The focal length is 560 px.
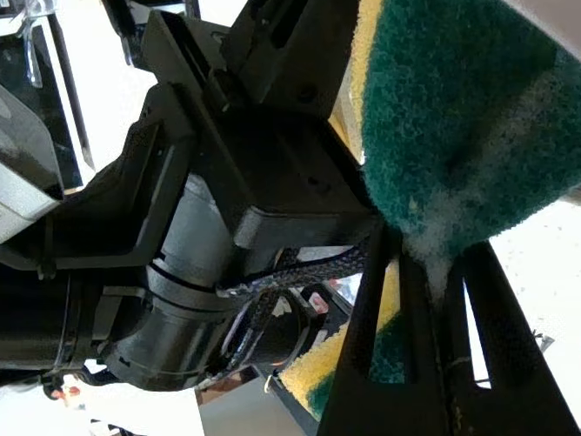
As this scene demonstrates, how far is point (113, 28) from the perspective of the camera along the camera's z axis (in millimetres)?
874

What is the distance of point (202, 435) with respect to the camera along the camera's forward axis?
1.499 meters

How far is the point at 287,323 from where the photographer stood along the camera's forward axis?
637mm

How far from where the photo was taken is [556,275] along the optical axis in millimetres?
326

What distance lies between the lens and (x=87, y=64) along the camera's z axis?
113.5 centimetres

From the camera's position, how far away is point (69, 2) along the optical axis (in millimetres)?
1044
